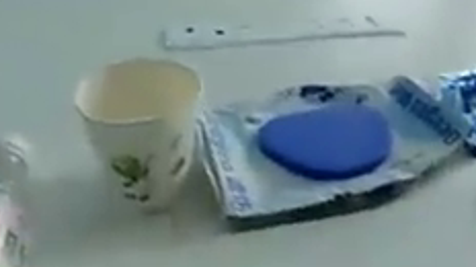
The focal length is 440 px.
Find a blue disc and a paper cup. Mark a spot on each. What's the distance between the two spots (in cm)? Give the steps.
Blue disc: pixel (337, 140), depth ≈ 32.1 cm
Paper cup: pixel (136, 105), depth ≈ 27.3 cm
Gap in the image plane ≈ 14.1 cm
Depth gap = 32.1 - 27.3 = 4.8 cm
Distance = √(gap in the image plane² + depth gap²) = √(14.1² + 4.8²) = 14.9 cm
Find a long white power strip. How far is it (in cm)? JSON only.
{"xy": [181, 37], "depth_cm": 45.3}
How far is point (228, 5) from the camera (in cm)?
53.1
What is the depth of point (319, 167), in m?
0.298
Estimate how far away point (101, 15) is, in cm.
49.6
